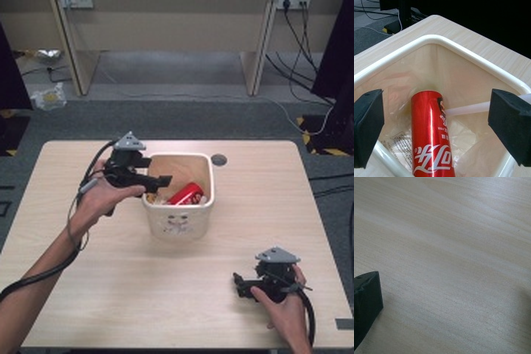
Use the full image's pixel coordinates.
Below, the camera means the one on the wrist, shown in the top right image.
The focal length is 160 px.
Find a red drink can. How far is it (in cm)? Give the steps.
Pixel: (431, 136)
Endpoints: (411, 134), (447, 133)
Span in pixels = √((447 - 411)² + (134 - 133)²) = 36 px
Real span ≈ 5.2 cm
Depth = focal length · real span / span in pixels = 160 · 5.2 / 36 = 23.1 cm
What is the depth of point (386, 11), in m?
1.787
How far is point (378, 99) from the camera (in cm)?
9.0
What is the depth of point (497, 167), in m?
0.124
